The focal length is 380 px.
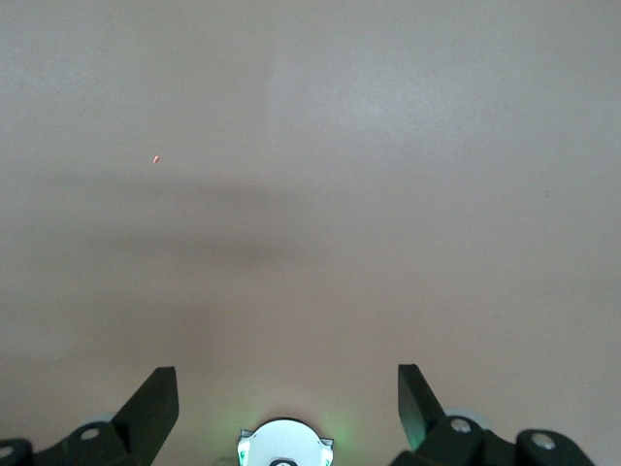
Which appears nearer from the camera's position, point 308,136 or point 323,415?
point 308,136

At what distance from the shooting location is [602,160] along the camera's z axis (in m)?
0.599

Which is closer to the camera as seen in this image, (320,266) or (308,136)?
(308,136)

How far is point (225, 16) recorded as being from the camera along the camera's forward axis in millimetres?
554

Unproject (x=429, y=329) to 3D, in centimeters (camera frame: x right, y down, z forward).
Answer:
(21.0, 17.2, 67.7)

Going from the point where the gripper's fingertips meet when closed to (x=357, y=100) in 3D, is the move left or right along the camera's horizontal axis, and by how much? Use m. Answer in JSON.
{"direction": "right", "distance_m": 0.080}

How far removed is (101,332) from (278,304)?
33.5 centimetres

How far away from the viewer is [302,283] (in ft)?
2.162

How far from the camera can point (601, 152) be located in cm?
59.6

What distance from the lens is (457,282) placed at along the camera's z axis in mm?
654

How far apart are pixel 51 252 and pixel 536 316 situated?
34.01 inches

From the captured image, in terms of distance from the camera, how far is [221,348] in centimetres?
69.2

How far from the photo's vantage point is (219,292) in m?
0.665

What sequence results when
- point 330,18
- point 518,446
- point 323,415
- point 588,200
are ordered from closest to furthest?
point 518,446 < point 330,18 < point 588,200 < point 323,415

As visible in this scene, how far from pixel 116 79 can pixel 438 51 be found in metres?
0.494

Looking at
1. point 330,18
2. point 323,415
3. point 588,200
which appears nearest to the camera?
point 330,18

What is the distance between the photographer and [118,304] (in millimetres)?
673

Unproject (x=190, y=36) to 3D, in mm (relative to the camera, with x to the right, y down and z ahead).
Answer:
(-184, -299, 561)

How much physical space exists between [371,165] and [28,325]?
2.238 feet

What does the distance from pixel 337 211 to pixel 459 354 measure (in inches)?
13.92

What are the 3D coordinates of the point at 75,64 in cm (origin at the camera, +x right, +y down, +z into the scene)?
(-36.6, -26.2, 57.3)

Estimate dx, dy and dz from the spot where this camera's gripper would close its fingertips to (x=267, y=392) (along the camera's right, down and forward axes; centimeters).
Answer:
(-7.6, 24.2, 55.1)

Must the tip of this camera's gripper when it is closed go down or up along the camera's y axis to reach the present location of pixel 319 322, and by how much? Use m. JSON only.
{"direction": "down", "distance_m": 0.099}

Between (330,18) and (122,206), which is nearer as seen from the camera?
(330,18)

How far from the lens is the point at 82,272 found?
658mm

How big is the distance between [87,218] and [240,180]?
27.2cm

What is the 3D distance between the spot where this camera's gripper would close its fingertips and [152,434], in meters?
0.058
